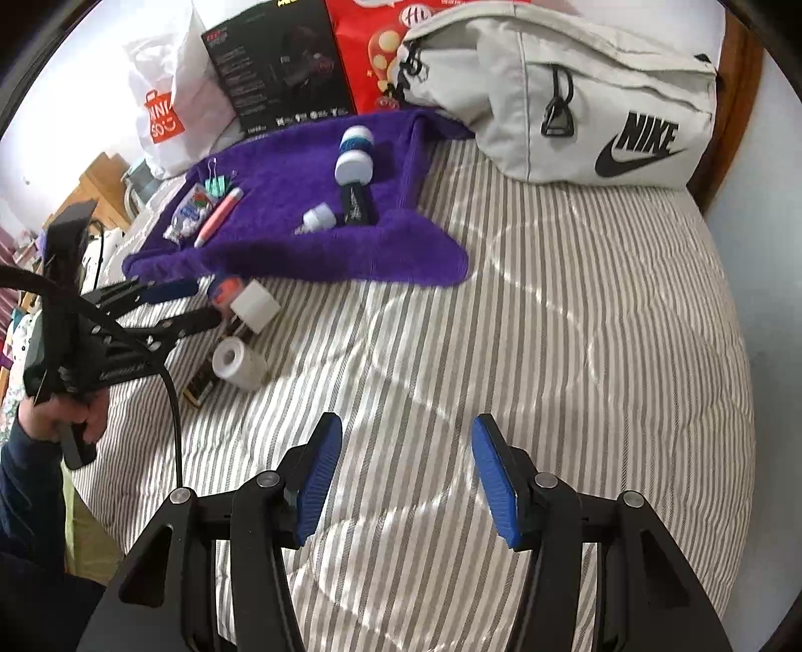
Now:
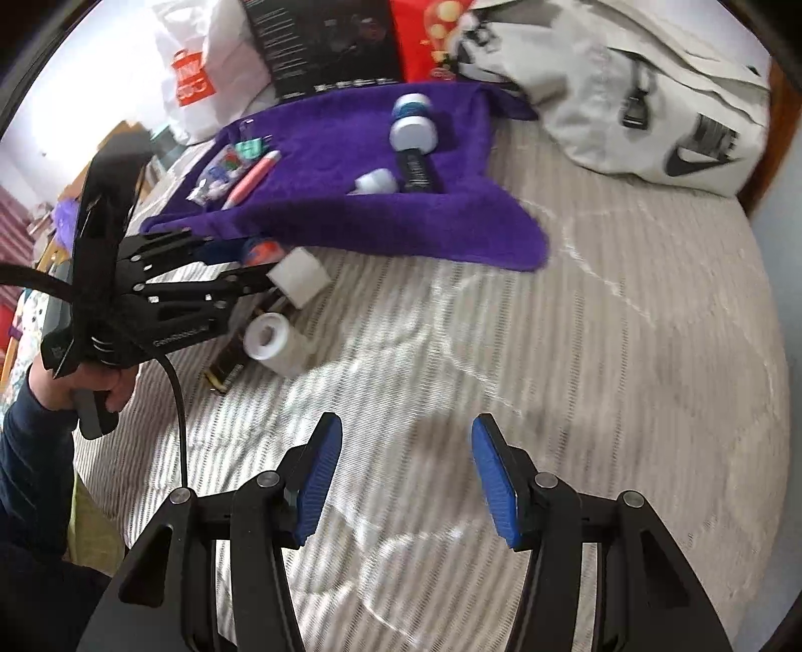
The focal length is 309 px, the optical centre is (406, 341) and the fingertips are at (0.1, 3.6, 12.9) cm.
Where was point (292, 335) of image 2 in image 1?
[249, 356]
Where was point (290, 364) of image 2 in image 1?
[251, 380]
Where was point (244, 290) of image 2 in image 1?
[211, 319]
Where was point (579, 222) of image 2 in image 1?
[506, 235]
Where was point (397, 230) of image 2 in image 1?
[334, 261]
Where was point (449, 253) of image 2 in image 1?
[379, 277]
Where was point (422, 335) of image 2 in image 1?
[356, 349]
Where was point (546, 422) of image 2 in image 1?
[465, 422]
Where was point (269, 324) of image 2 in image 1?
[231, 347]
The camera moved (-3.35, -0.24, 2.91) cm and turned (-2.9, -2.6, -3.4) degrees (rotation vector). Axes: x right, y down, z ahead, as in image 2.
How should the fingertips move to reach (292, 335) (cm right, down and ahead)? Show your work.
In image 1: (249, 356)
Lens distortion: too large to triangulate
Estimated depth ≈ 16.0 cm
Right of the camera ≈ -6.2 cm
Down from the camera ≈ -0.3 cm
Offset = (right, down, depth) − fingertips = (-6.2, -0.3, 16.0) − (0.1, 3.6, 12.9) = (-6.3, -3.9, 3.1) cm
If I closed now, would that point be between the fingertips? no
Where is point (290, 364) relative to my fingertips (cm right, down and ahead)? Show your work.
In image 1: (251, 380)
Lens distortion: too large to triangulate
Estimated depth ≈ 16.5 cm
Right of the camera ≈ -6.6 cm
Down from the camera ≈ 1.3 cm
Offset = (right, down, depth) − fingertips = (-6.6, 1.3, 16.5) − (0.1, 3.6, 12.9) = (-6.7, -2.3, 3.6) cm
If I closed now, would that point be between the fingertips? no
